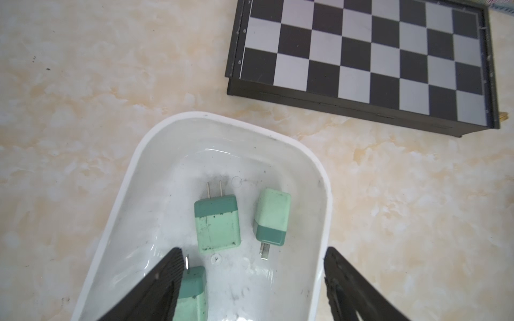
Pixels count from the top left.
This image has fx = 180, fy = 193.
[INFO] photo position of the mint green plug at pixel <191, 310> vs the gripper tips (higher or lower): lower
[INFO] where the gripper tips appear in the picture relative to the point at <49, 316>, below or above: above
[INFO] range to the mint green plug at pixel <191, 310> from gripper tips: 4 inches
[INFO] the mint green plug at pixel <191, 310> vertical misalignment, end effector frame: down by 4 inches
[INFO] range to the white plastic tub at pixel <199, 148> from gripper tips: 5 inches
